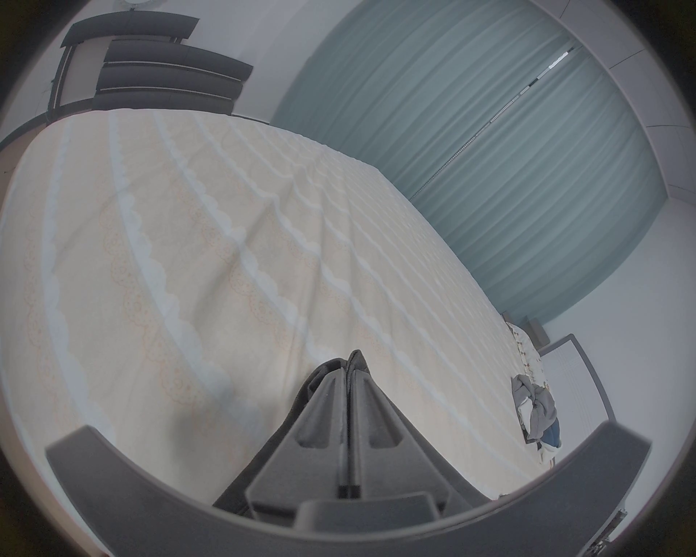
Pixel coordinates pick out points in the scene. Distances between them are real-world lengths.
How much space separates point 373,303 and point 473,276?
5.057 ft

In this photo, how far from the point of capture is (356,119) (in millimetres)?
1259

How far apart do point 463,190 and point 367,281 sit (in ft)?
4.61

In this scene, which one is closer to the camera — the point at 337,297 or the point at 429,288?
the point at 337,297

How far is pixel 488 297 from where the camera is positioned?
139.2 cm

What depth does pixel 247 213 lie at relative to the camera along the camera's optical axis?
178 millimetres

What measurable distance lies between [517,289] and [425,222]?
43.93 inches

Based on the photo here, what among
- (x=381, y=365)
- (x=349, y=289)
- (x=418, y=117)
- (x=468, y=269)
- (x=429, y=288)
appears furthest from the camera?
(x=468, y=269)

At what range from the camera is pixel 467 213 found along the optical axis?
1228mm

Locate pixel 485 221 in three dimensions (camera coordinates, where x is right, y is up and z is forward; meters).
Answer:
(1.048, 0.430, 1.186)

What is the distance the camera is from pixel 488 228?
1.20 meters

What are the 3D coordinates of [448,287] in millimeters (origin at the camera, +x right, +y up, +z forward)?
(300, -24, 510)

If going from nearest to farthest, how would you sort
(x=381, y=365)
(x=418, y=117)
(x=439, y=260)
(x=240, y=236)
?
(x=240, y=236) → (x=381, y=365) → (x=439, y=260) → (x=418, y=117)

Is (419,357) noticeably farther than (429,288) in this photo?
No

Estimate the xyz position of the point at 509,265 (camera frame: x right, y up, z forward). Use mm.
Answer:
(1313, 109, 1220)

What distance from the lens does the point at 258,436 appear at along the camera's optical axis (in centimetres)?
8.4

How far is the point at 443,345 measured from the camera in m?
0.29

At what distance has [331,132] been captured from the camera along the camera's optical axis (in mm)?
1385

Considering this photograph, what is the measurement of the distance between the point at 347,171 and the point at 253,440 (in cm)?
66.8

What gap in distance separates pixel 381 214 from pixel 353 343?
39.8 centimetres

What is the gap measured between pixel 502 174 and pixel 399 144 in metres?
0.80

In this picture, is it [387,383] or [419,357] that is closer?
[387,383]

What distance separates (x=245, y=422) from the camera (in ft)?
0.28
